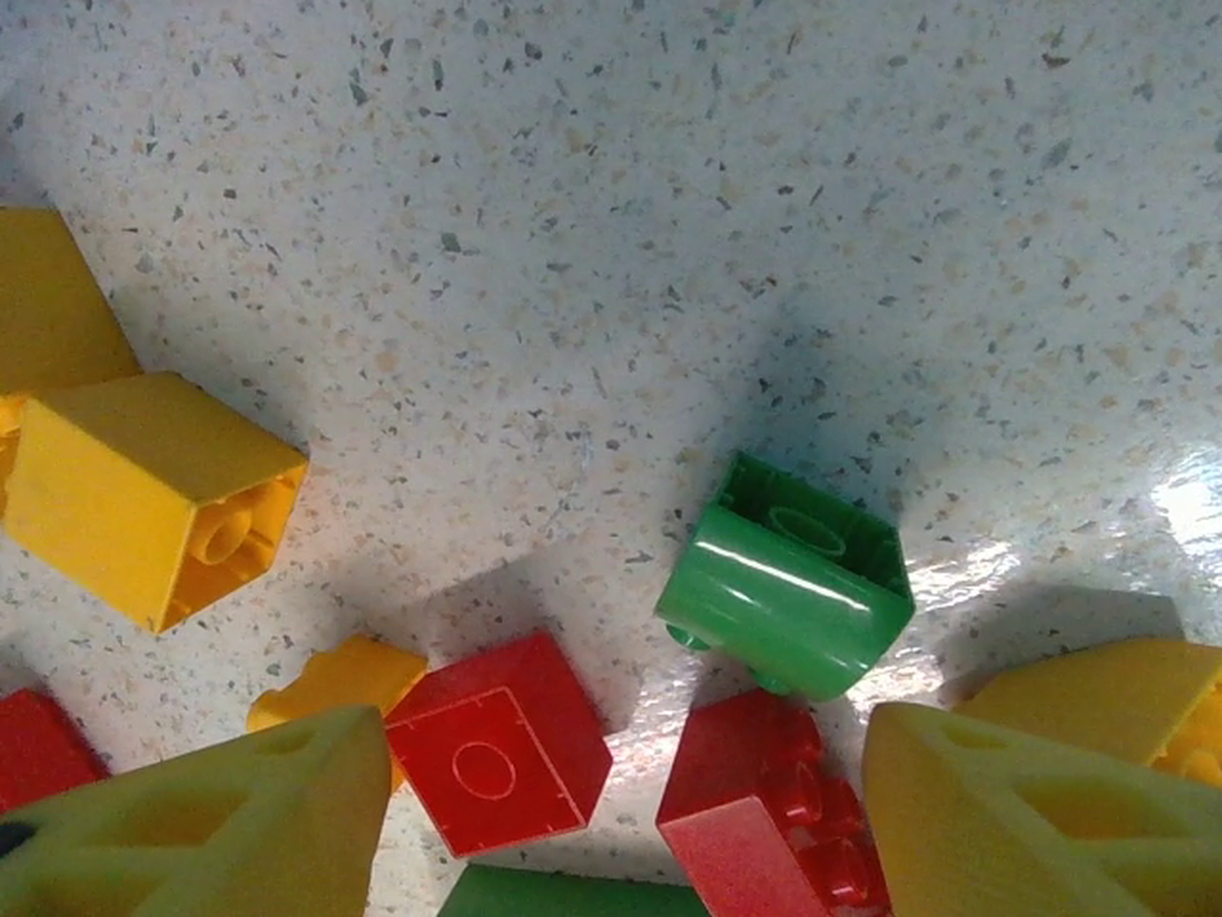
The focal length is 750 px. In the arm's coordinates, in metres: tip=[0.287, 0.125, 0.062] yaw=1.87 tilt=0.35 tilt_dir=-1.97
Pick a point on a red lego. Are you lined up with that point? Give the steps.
Red lego: pixel (503, 753)
Going straight down, the gripper lands at: (673, 640)
Offset right in the picture ~ -0.031 m
Offset up in the picture ~ -0.027 m
Picture right, in the arm's axes = (cos(yaw), sin(yaw)) = (cos(1.87), sin(1.87)) = (-0.295, 0.956)
Picture up, in the arm's axes = (-sin(yaw), cos(yaw)) = (-0.956, -0.295)
Move = offset right * picture right + offset up * picture up = -0.031 * (-0.295, 0.956) + (-0.027) * (-0.956, -0.295) = (0.035, -0.022) m
Target = tip + move = (0.287, 0.125) + (0.035, -0.022) = (0.322, 0.103) m
Distance to move = sqrt(0.035**2 + (-0.022)**2) = 0.041 m
Lined up (within 0.02 m)? 0.041 >= 0.02, so no
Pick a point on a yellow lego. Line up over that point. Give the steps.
Yellow lego: pixel (146, 488)
Going straight down, the gripper lands at: (673, 640)
Offset right in the picture ~ -0.091 m
Offset up in the picture ~ 0.023 m
Picture right, in the arm's axes = (cos(yaw), sin(yaw)) = (cos(1.87), sin(1.87)) = (-0.295, 0.956)
Picture up, in the arm's axes = (-sin(yaw), cos(yaw)) = (-0.956, -0.295)
Move = offset right * picture right + offset up * picture up = -0.091 * (-0.295, 0.956) + 0.023 * (-0.956, -0.295) = (0.005, -0.094) m
Target = tip + move = (0.287, 0.125) + (0.005, -0.094) = (0.292, 0.031) m
Distance to move = sqrt(0.005**2 + (-0.094)**2) = 0.094 m
Lined up already (within 0.02 m)? 0.094 >= 0.02, so no
